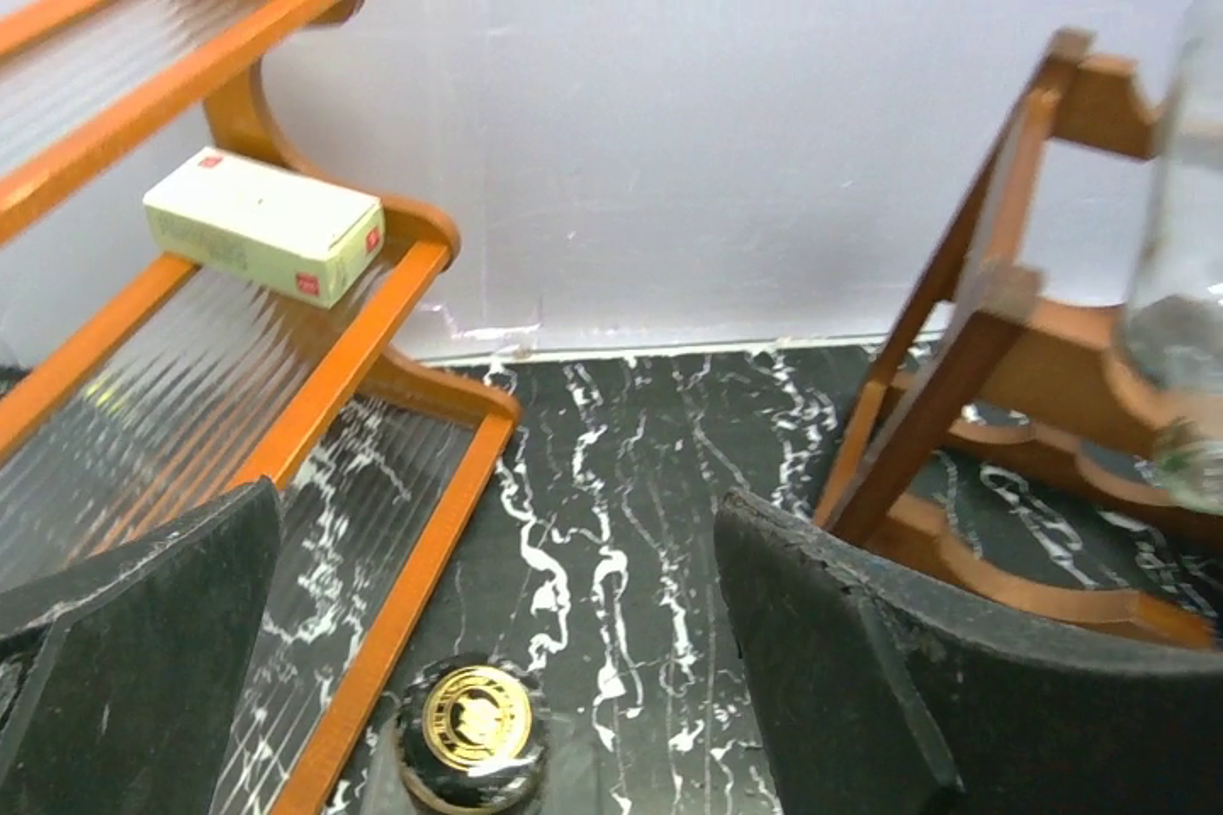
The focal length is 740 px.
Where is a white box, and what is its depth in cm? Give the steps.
Location: (289, 230)
Opposite edges: (150, 191), (373, 259)
Apparent size = √((373 - 150)² + (259 - 191)²) = 233 px
Actual size ≈ 12.1 cm
Depth = focal length × actual size / apparent size = 740 × 12.1 / 233 = 38.4 cm
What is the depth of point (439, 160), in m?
0.478
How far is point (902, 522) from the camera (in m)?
0.303
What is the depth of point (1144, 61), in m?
0.462
